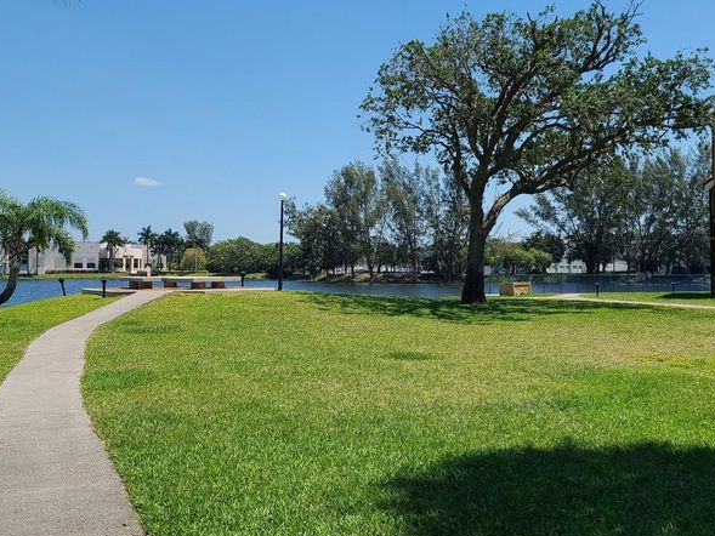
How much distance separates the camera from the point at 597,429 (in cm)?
731

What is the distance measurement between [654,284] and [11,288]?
116 feet

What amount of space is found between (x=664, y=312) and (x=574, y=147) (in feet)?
25.7

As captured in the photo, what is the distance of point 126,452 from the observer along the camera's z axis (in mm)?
6506

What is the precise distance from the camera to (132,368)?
11743 mm

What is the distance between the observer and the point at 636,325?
1975 centimetres

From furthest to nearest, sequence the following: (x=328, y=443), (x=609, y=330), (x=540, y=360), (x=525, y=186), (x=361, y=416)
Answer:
(x=525, y=186)
(x=609, y=330)
(x=540, y=360)
(x=361, y=416)
(x=328, y=443)

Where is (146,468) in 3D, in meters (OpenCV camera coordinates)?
(-1.82, 1.73, 5.98)

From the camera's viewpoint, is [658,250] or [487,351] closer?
[487,351]

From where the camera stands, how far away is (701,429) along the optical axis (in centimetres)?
731

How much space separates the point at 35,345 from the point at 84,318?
6203mm

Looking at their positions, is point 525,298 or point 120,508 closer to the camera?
point 120,508

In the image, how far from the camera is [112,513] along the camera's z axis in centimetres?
496

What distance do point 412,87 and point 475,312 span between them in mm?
10229

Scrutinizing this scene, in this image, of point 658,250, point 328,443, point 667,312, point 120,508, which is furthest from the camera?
point 658,250

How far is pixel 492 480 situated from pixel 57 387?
7125mm

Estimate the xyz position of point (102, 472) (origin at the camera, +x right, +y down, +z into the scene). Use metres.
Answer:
(-2.20, 1.76, 5.98)

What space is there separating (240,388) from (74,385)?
259 cm

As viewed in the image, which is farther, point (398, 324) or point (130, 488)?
point (398, 324)

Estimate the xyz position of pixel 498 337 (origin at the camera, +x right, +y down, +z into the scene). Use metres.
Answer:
(3.41, 1.69, 16.70)

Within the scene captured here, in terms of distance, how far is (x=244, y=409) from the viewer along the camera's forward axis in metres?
8.40

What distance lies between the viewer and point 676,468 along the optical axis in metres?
5.85

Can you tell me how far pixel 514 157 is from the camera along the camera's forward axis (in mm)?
29102
